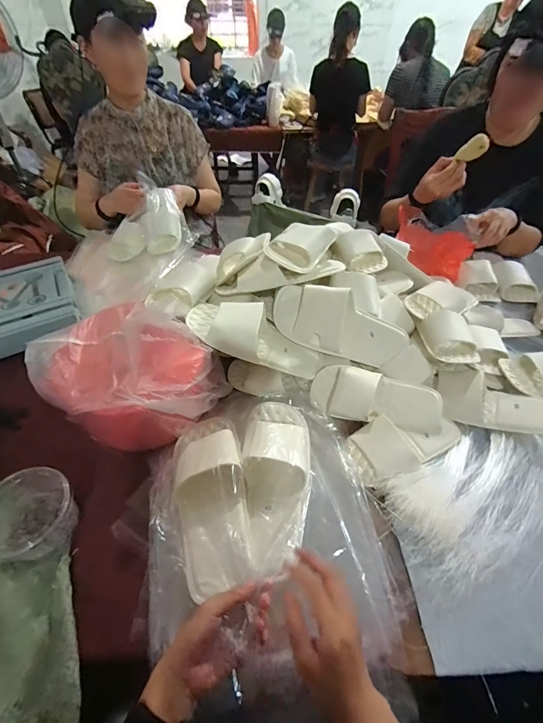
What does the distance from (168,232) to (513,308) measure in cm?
94.2

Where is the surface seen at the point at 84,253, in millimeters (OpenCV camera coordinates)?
(-535, -310, 942)

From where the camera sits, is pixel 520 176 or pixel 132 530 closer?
pixel 132 530

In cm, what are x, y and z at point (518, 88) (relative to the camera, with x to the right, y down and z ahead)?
(56.2, -62.2, 75.0)

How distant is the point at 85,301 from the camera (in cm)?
81.5

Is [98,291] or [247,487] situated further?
[98,291]

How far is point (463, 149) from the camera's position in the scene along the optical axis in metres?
0.736

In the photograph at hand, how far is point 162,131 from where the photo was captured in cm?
101.8

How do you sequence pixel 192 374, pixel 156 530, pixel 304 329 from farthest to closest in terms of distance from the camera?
1. pixel 304 329
2. pixel 192 374
3. pixel 156 530

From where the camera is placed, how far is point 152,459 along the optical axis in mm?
551

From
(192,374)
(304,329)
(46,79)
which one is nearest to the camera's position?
(192,374)

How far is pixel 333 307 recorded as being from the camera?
595mm

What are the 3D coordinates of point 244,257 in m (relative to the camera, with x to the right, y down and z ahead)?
(-0.057, -0.217, 0.688)

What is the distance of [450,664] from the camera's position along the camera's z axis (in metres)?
0.390

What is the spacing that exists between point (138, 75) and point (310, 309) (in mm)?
895

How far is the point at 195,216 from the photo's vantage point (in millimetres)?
1191

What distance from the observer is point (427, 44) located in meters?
1.712

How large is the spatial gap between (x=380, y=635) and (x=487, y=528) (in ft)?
0.712

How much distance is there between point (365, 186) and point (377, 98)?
0.507 m

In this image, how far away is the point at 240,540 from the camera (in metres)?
0.433

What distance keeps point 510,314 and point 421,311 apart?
34.3 centimetres

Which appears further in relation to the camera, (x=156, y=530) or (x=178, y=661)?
(x=156, y=530)

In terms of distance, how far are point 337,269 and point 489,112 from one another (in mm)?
630
